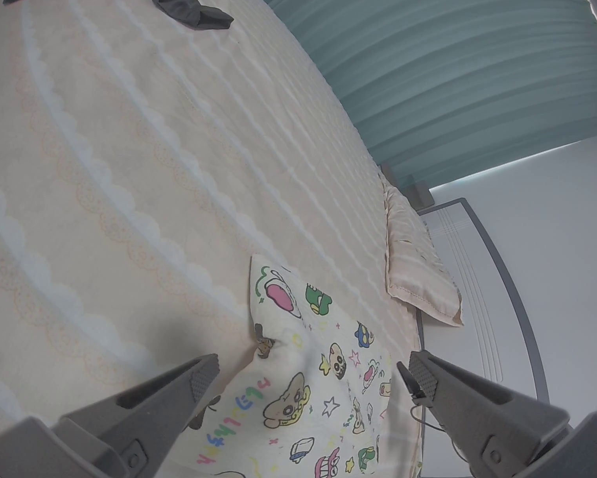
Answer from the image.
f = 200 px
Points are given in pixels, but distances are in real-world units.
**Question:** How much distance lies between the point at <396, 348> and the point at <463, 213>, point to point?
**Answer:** 101.2 cm.

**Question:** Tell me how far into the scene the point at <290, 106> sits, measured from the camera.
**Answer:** 41.6 cm.

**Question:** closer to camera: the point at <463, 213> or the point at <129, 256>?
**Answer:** The point at <129, 256>.

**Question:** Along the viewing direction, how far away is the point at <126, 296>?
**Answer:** 11.0 cm.

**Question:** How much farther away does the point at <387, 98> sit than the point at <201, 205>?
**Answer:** 94.7 cm.

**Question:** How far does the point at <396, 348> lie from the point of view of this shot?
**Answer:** 47.0 cm.

